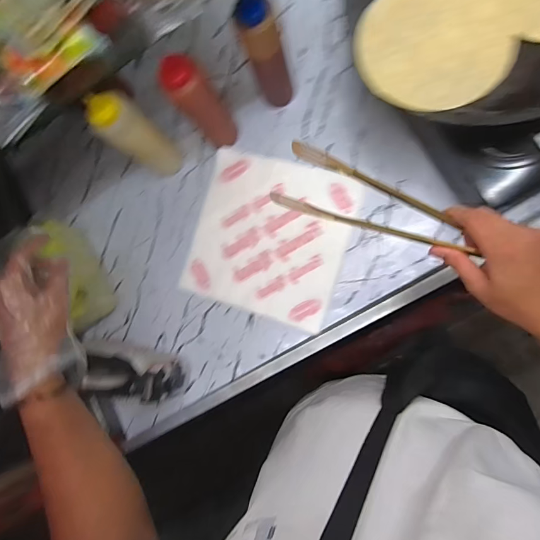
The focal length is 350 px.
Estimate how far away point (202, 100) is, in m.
0.501
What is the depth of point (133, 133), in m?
0.524
